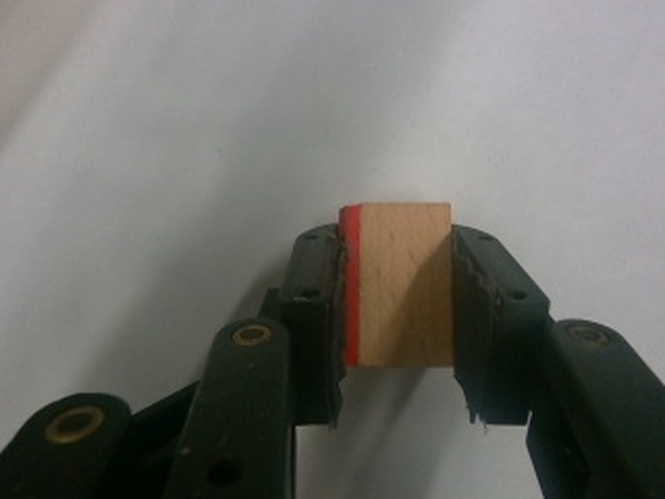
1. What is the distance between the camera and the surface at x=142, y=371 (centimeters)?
Roughly 11.3 centimeters.
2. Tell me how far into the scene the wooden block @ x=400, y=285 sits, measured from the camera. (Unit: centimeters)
Estimated at 8.6 centimeters.
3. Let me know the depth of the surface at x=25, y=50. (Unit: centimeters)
13.0 centimeters from the camera.
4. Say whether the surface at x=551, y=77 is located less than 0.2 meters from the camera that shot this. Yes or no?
Yes
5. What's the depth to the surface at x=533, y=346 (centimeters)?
6.6 centimeters, roughly.
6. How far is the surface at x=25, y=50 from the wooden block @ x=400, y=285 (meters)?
The distance is about 0.126 meters.
